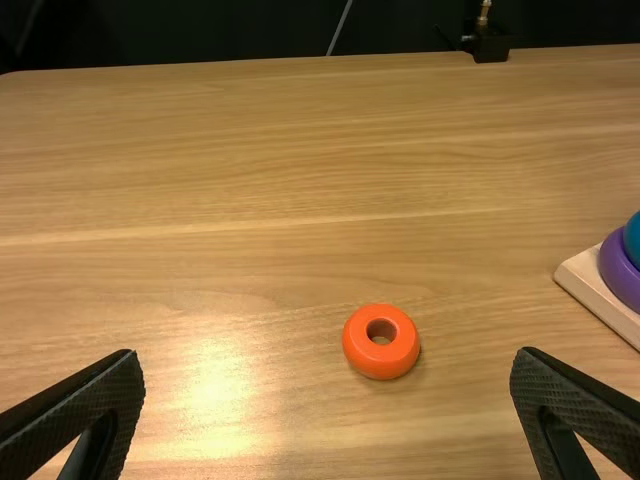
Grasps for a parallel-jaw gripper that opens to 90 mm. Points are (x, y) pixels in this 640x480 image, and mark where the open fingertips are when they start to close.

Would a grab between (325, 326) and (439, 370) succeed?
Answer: Yes

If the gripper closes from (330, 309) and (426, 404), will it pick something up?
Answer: Yes

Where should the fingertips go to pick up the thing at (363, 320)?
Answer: [[323, 338], [437, 361]]

